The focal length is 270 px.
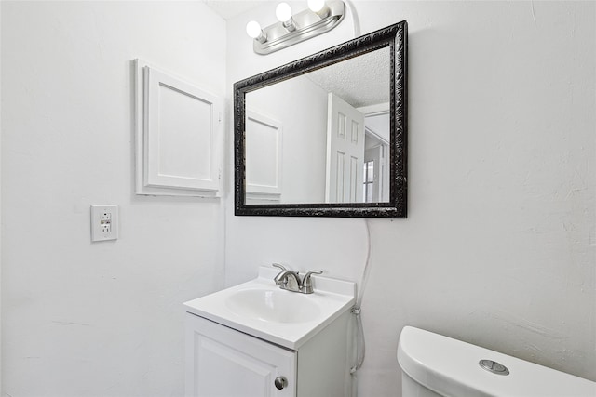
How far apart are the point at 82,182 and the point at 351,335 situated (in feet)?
3.70

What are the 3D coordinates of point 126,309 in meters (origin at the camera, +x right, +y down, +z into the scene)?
(-0.67, 0.43, 1.06)

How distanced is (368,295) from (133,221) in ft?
3.17

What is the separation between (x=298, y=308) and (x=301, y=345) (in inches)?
12.8

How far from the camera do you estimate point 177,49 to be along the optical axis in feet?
4.06

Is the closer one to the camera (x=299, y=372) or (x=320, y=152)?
(x=299, y=372)

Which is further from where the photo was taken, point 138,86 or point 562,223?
point 138,86

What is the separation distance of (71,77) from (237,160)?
0.69 meters

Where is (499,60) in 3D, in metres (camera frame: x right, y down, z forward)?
(0.60, -0.41, 0.81)

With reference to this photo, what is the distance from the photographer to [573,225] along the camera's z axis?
718 mm

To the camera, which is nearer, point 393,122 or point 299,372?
point 299,372

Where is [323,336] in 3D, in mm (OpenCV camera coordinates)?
(83, 447, 878)

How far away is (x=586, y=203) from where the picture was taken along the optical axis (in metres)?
0.70

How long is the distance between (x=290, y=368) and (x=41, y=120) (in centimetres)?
106

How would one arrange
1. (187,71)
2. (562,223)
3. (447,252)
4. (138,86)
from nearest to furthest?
1. (562,223)
2. (447,252)
3. (138,86)
4. (187,71)

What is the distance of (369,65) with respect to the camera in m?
1.04

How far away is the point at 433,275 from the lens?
91 centimetres

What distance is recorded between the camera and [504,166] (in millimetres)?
801

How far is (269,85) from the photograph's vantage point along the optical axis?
1304mm

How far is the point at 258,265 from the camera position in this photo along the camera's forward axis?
134 cm

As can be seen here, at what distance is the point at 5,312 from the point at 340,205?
1104 mm

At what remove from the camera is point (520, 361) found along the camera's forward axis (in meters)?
0.70

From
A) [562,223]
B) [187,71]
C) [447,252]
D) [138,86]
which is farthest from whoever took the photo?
[187,71]
